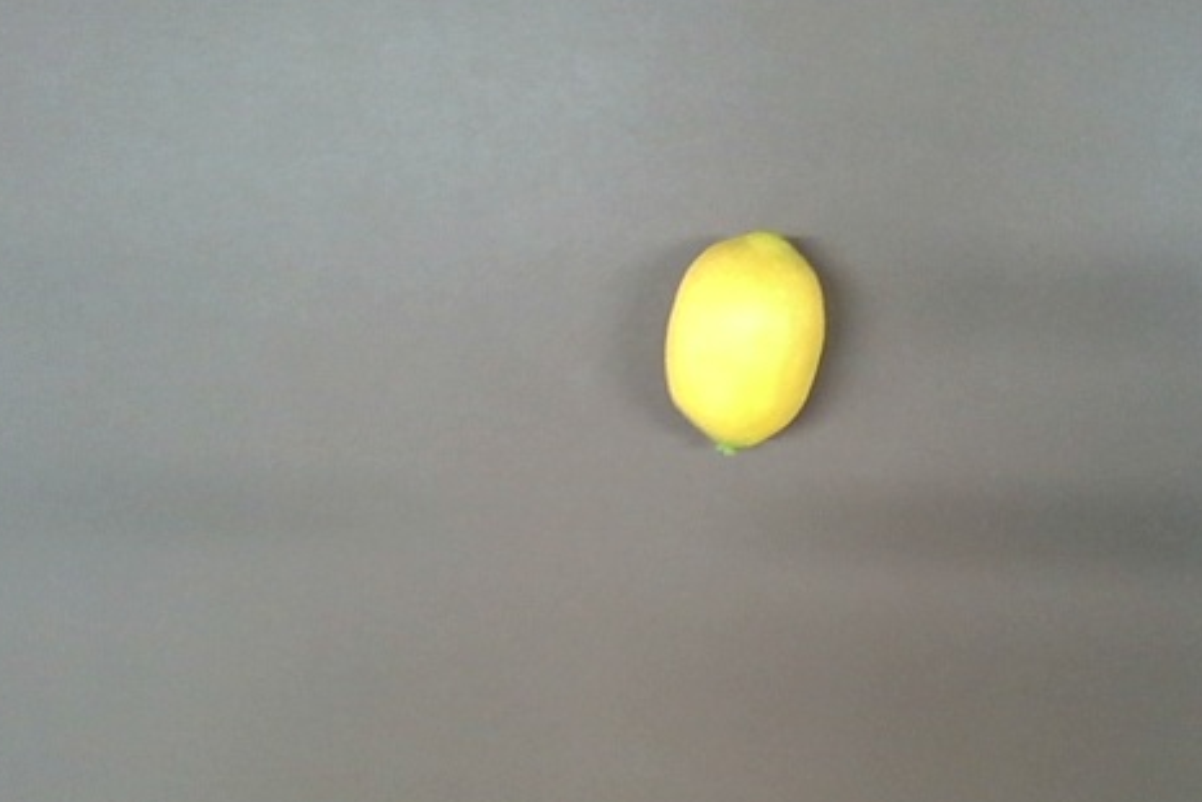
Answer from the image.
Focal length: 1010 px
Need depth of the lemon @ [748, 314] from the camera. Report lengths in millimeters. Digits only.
377

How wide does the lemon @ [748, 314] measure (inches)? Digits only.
2.4

